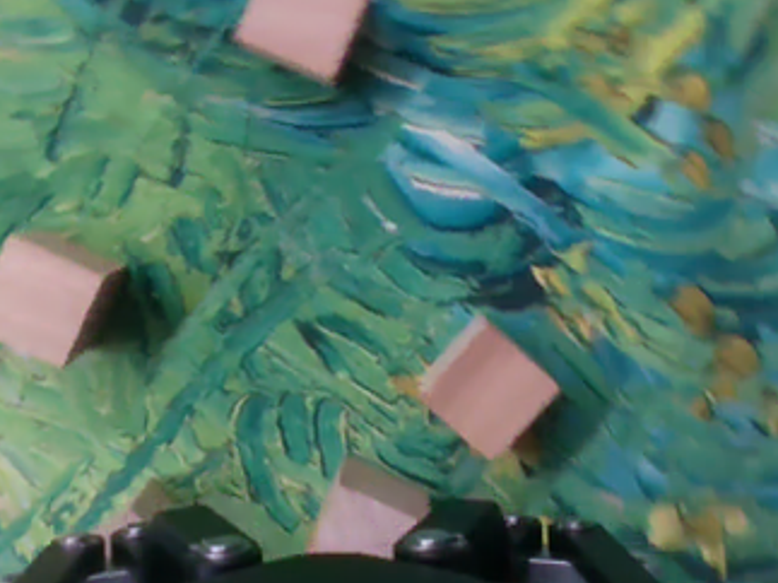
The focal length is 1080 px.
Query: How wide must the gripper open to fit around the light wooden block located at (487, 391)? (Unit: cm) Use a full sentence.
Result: The light wooden block located at (487, 391) has a width of 3.2 cm.
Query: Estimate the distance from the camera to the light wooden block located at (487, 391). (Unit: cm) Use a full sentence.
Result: The distance between the camera and the light wooden block located at (487, 391) comes out to 31.4 cm.
